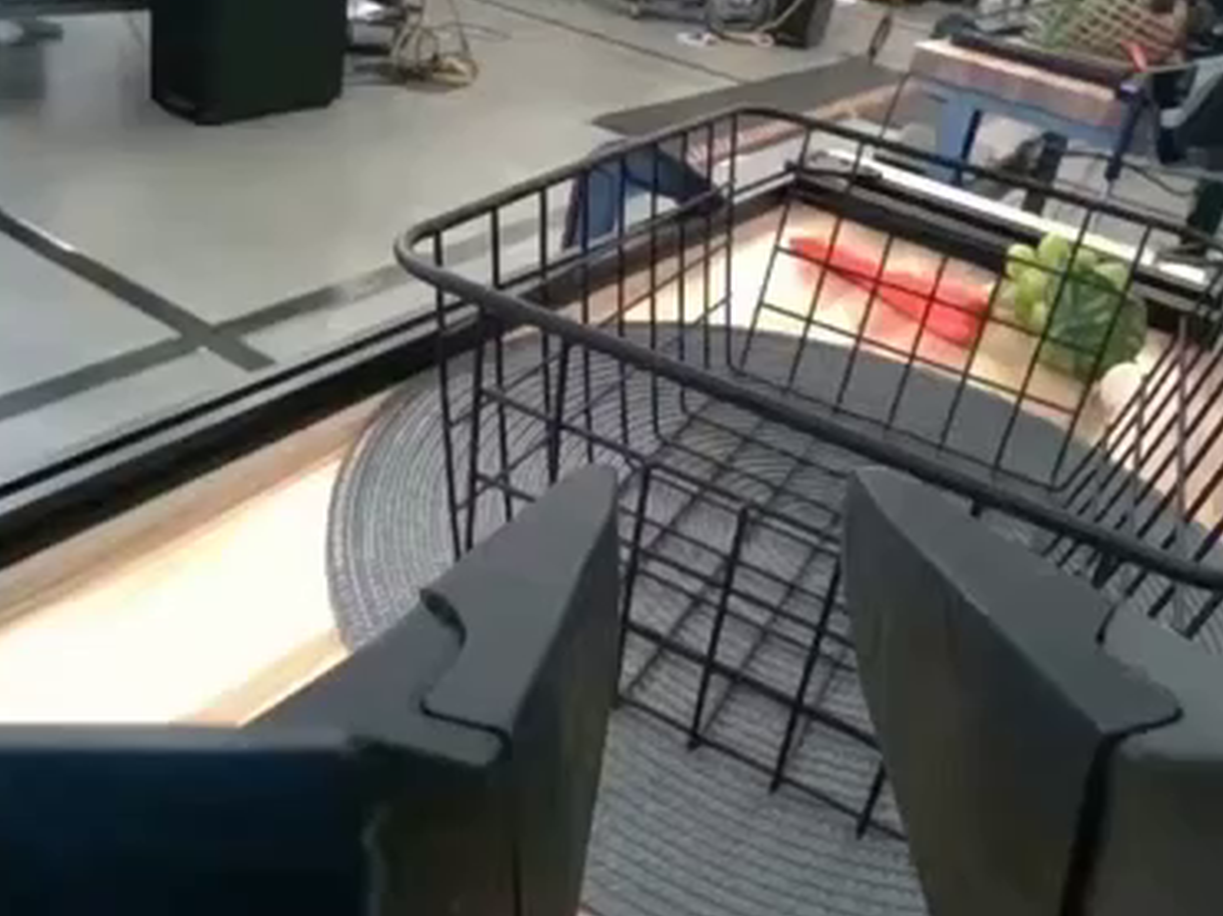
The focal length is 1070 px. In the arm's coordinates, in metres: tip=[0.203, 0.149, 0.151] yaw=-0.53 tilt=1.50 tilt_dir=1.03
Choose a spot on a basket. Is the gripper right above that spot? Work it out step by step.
Basket: at (728, 329)
Where the gripper would land: below the image
Gap right in the image ≈ 0.054 m
Gap up in the image ≈ 0.407 m
Image right, in the arm's axes = (cos(yaw), sin(yaw)) = (cos(-0.53), sin(-0.53)) = (0.863, -0.506)
Image up, in the arm's axes = (-sin(yaw), cos(yaw)) = (0.506, 0.863)
Move = gap right · image right + gap up · image up = 0.054 · (0.863, -0.506) + 0.407 · (0.506, 0.863) = (0.253, 0.324) m
Target = tip + move = (0.203, 0.149) + (0.253, 0.324) = (0.456, 0.473) m
Distance to move = √(0.253² + 0.324²) = 0.411 m
Lined up (within 0.02 m)? 0.411 ≥ 0.02, so no
